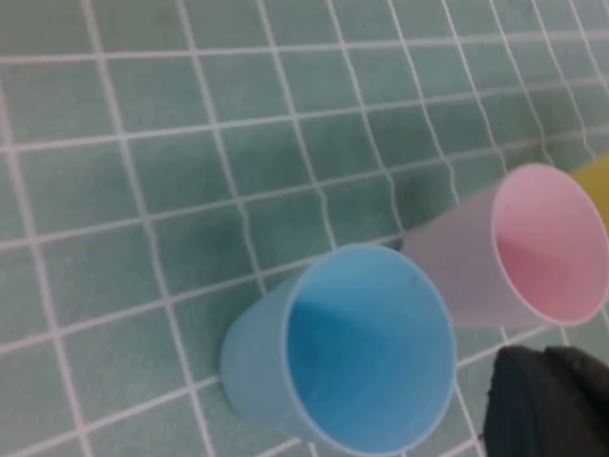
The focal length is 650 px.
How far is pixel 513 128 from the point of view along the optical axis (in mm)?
455

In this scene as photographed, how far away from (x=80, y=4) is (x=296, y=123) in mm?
132

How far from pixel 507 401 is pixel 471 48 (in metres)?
0.392

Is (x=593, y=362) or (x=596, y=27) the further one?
(x=596, y=27)

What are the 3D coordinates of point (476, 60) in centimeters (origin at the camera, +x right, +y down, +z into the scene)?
(11.9, -11.7, 45.7)

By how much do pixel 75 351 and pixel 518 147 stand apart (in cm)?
31.3

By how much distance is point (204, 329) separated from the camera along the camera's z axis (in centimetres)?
32.8

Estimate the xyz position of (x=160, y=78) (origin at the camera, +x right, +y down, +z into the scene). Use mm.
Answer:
(-78, -81, 355)

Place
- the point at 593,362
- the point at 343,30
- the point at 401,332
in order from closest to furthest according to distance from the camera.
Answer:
the point at 593,362 < the point at 401,332 < the point at 343,30

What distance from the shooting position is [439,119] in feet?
1.409

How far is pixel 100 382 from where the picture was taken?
0.305 m

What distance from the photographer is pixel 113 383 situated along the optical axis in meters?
0.306

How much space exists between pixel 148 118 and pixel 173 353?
4.88 inches

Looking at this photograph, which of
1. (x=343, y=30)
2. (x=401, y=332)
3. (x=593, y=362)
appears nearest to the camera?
(x=593, y=362)

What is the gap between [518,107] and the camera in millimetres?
462

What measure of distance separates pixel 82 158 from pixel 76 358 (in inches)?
3.91

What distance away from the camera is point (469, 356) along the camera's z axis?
1.291 ft

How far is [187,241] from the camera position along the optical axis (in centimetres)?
33.7

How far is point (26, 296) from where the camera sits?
0.307 m

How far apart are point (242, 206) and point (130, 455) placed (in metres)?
0.137

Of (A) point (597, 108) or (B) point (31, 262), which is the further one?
(A) point (597, 108)

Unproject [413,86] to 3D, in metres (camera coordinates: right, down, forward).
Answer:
(0.071, -0.093, 0.427)
